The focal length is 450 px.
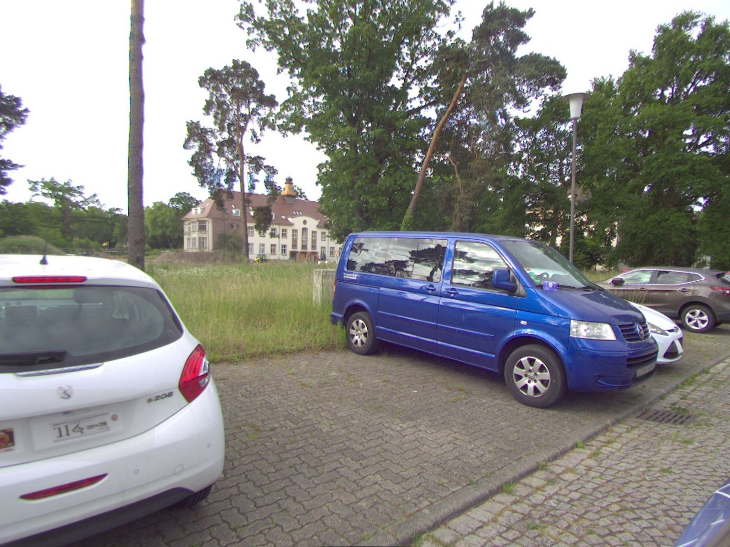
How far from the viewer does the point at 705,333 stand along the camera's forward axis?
11.0m

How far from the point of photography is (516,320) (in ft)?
17.1

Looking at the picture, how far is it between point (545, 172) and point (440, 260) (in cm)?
4169

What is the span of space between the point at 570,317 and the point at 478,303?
1.12 meters

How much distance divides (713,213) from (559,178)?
16.7 metres

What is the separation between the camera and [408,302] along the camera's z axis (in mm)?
6456

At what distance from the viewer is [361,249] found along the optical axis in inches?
298

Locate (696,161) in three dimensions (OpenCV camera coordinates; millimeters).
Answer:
(30438, -9887, 41347)

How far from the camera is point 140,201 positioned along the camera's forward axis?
14.1m

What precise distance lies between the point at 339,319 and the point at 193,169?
44.5 meters

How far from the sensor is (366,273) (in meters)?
7.24

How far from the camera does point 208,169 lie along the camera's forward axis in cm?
4856

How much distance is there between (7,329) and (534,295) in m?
4.66

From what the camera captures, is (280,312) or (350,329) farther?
(280,312)

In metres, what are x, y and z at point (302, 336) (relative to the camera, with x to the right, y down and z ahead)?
(-1.06, 1.03, 7.68)

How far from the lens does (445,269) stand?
6.09m

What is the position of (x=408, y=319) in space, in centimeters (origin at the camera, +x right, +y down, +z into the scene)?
(62, 63, 645)

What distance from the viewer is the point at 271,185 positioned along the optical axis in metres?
49.2

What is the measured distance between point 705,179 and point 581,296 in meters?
46.4

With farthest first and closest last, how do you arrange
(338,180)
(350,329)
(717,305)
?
(338,180)
(717,305)
(350,329)

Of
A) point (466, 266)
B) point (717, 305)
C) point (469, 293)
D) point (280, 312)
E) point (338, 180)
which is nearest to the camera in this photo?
point (469, 293)

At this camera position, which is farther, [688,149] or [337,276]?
[688,149]

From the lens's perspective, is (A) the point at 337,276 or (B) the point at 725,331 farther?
(B) the point at 725,331
